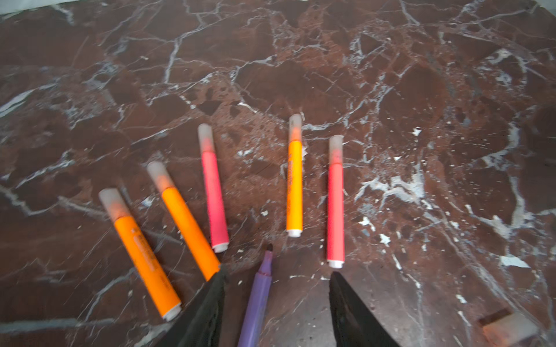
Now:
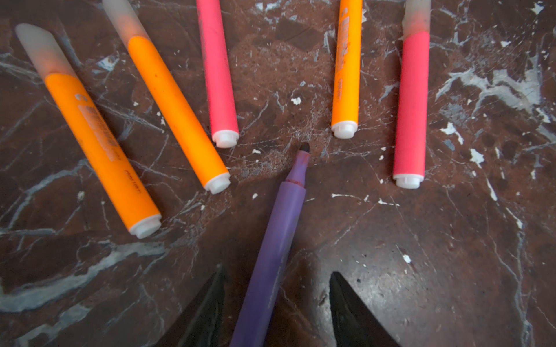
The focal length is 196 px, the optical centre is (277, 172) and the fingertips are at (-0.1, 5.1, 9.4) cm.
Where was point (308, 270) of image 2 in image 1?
[276, 333]
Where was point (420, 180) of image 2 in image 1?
[343, 263]
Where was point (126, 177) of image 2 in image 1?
[160, 281]
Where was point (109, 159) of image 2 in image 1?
[150, 270]
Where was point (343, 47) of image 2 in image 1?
[290, 179]
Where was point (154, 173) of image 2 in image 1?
[176, 273]
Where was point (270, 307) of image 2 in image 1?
out of view
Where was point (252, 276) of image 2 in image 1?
[239, 341]
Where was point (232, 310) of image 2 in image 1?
out of view
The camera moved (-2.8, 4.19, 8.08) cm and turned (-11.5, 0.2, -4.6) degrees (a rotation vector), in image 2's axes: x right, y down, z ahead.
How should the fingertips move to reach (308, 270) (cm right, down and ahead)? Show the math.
Same point in image 1: (276, 333)
Lens distortion: small
Without the rotation = (276, 333) rotated by (11.5, -0.2, 4.6) degrees = (266, 275)
Shift in x = 266 − 308 = -42 px
Pixels from centre = 266 − 277 = -11 px
Depth = (focal length × move right − pixels from centre × move ahead) / shift = (196 × (-2.8) − (-11) × 8.08) / (-42) = (-548.8 − (-88.88)) / (-42) = -459.92 / (-42) = 11.0 cm
Right of the camera ≈ 1.8 cm
Down from the camera ≈ 5.2 cm
Offset = (right, down, depth) − fingertips = (1.8, 5.2, 11.0) − (-0.1, 5.1, 9.4) = (1.9, 0.1, 1.6) cm
Would closing now pinch that exact spot? maybe
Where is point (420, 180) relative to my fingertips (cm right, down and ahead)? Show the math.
Same point in image 1: (343, 263)
Lens distortion: small
Without the rotation = (343, 263) rotated by (11.5, -0.2, 4.6) degrees = (332, 223)
Shift in x = 332 − 420 = -88 px
Pixels from centre = 332 − 277 = 55 px
Depth = (focal length × move right − pixels from centre × move ahead) / shift = (196 × (-2.8) − 55 × 8.08) / (-88) = (-548.8 − 444.4) / (-88) = -993.2 / (-88) = 11.3 cm
Right of the camera = (x − centre x) × depth / focal length = (420 − 277) × 11.3 / 196 = 8.2 cm
Down from the camera = (y − centre y) × depth / focal length = (180 − 172) × 11.3 / 196 = 0.5 cm
Offset = (right, down, depth) − fingertips = (8.2, 0.5, 11.3) − (-0.1, 5.1, 9.4) = (8.3, -4.6, 1.9) cm
Would closing now pinch that exact spot? no
